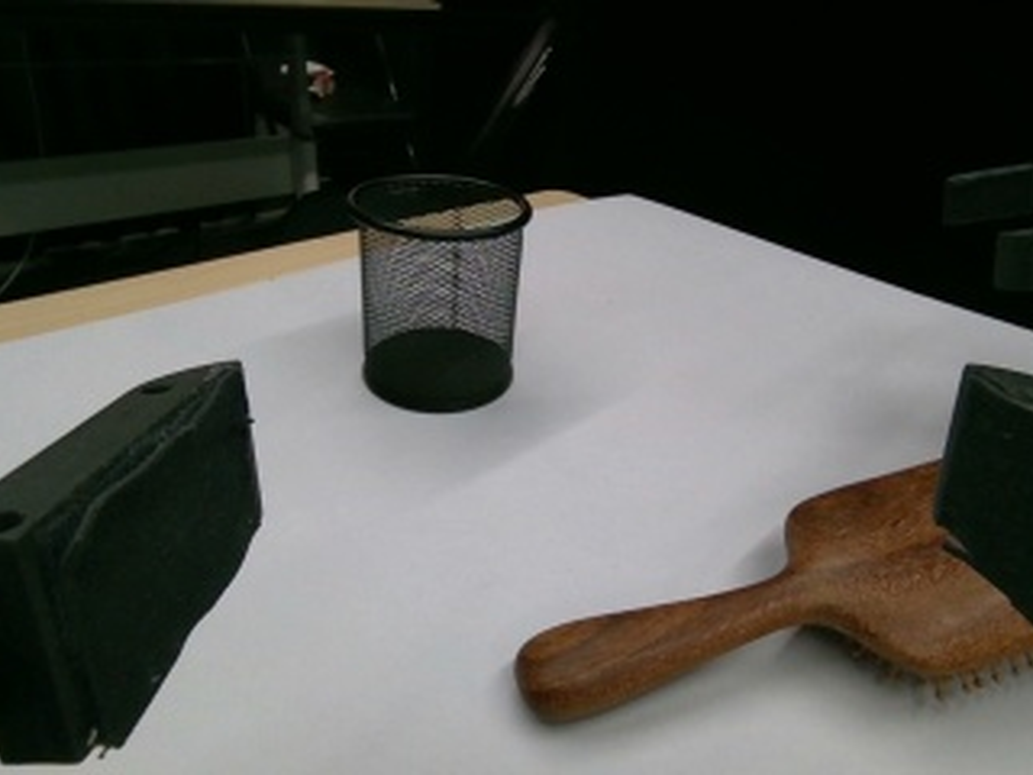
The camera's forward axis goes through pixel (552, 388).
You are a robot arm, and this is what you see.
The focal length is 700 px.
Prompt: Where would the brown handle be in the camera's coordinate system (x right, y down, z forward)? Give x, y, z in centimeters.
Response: (1.2, 8.6, 22.0)

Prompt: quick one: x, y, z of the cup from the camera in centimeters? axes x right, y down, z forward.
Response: (-4.4, -1.9, 34.9)

